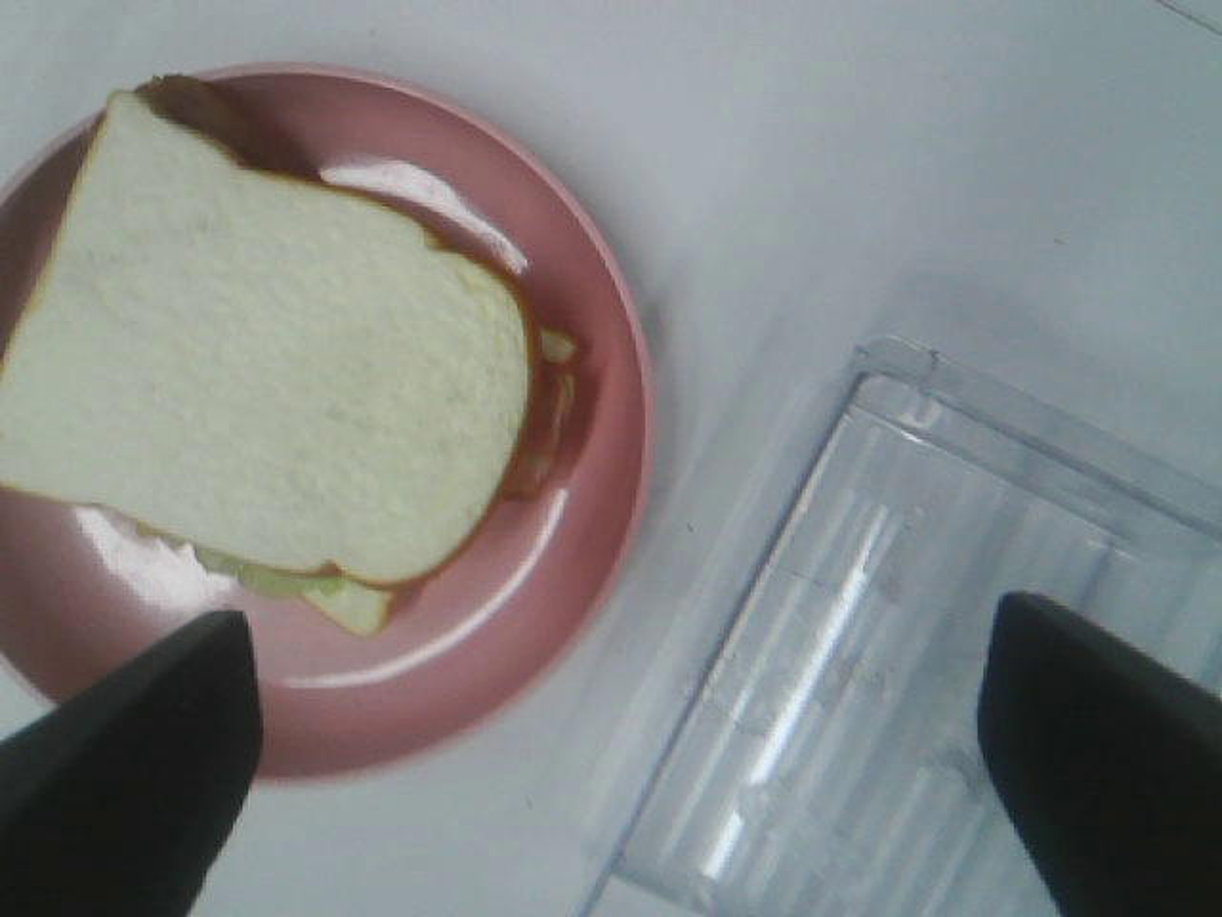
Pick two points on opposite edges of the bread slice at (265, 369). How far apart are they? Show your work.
Actual size ≈ 13.0 cm
Opposite edges: (40, 277), (505, 468)
Size in pixels = √((505 - 40)² + (468 - 277)²) = 503 px
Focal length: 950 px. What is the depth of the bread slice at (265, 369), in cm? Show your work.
Depth = focal length × actual size / size in pixels = 950 × 13.0 / 503 = 24.6 cm
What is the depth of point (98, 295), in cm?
25.3
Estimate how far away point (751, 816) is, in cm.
30.9
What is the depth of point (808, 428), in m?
0.305
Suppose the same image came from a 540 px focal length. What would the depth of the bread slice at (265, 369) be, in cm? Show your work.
Depth = focal length × actual size / size in pixels = 540 × 13.0 / 503 = 14.0 cm
